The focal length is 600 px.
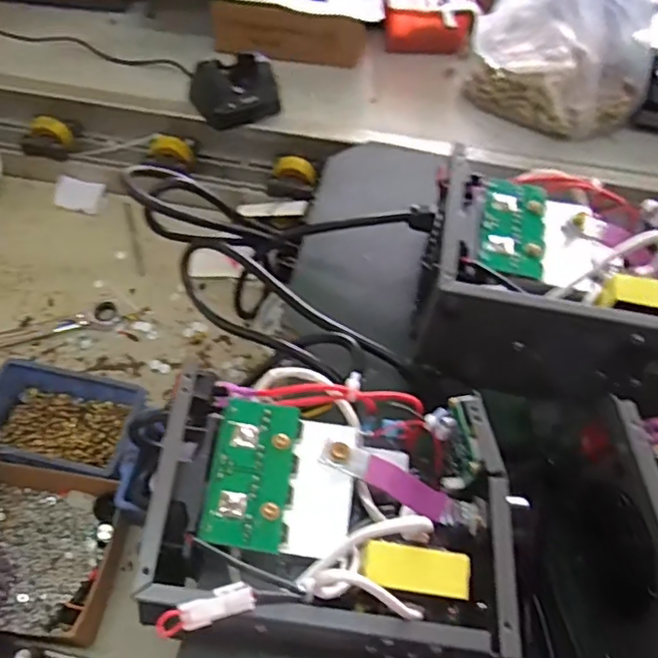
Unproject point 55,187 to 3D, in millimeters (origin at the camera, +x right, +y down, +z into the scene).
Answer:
(-326, -164, 721)

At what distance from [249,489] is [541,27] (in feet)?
1.966

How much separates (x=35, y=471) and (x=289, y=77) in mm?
528

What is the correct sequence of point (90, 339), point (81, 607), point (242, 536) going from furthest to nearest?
point (90, 339)
point (81, 607)
point (242, 536)

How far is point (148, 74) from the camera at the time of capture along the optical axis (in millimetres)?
727

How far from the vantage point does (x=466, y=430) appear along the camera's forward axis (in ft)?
1.226

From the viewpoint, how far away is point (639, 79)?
0.669m

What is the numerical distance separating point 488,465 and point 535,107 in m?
0.474

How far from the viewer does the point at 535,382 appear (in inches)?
19.13

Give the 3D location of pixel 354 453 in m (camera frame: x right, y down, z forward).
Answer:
(0.015, 0.080, 0.370)

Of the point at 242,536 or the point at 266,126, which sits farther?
the point at 266,126

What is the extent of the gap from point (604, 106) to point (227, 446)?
0.581m

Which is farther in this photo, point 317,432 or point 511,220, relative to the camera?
point 511,220

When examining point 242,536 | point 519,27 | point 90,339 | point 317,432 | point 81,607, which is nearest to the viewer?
point 242,536

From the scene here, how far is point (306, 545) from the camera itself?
334 mm

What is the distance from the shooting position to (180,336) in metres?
0.638

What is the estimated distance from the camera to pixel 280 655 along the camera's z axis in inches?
15.23

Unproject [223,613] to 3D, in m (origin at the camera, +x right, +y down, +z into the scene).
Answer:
(-0.052, 0.141, 0.277)

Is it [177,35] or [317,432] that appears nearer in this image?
[317,432]

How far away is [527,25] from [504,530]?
56.0 cm

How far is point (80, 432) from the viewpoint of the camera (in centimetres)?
55.1

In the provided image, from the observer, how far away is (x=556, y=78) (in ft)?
2.249

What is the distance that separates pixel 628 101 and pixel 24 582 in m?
0.752
